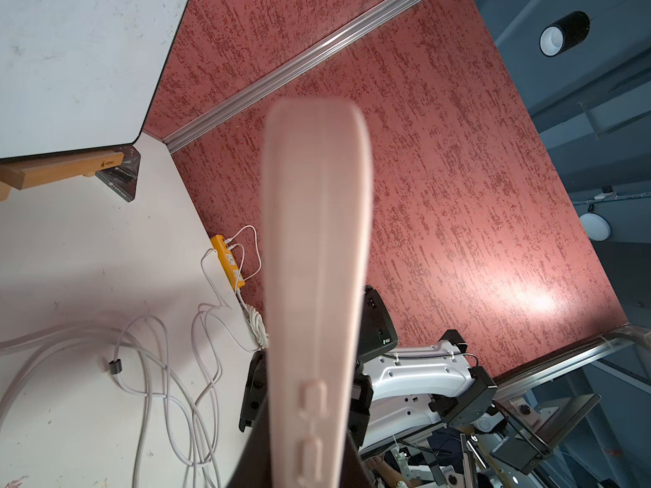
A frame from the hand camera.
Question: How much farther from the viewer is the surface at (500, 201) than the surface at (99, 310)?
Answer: Around 495 millimeters deeper.

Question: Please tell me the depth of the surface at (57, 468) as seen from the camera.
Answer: Roughly 221 millimeters.

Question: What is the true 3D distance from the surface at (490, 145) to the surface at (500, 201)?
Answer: Around 147 millimeters, point to point.

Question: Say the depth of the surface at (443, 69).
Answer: Roughly 802 millimeters from the viewpoint.

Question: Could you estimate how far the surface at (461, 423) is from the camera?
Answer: Somewhere near 460 millimeters.

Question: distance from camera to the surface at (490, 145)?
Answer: Somewhere near 812 millimeters.

